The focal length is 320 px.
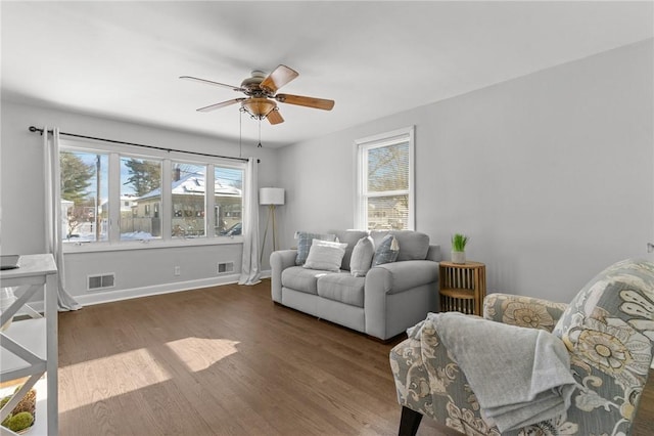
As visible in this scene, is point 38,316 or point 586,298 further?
point 38,316

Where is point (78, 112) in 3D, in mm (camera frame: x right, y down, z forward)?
(-3044, -1294, 3953)

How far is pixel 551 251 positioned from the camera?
2857 mm

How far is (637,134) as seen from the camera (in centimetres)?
245

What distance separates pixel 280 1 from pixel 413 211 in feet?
8.62

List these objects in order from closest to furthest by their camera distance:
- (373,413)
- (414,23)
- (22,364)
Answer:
(22,364) → (373,413) → (414,23)

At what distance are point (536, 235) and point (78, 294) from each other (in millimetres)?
5222

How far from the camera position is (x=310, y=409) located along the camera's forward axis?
73.8 inches

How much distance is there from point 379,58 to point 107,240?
4.11m

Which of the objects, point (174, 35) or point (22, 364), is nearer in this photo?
point (22, 364)

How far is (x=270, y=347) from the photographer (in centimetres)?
277

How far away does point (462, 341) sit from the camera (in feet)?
4.14

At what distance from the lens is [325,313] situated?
3357mm

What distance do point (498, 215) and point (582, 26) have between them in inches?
63.5

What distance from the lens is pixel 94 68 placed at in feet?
9.14

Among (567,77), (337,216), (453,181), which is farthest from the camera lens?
(337,216)

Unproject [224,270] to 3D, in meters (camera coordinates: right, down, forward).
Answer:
(-1.72, 0.88, 5.40)

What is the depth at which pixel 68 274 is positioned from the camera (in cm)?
400

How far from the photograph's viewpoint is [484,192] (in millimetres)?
3281

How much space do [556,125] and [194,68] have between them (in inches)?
125

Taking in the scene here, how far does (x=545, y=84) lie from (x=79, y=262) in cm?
549

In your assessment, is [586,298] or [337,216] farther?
[337,216]

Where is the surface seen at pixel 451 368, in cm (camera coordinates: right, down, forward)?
(51, 62, 133)
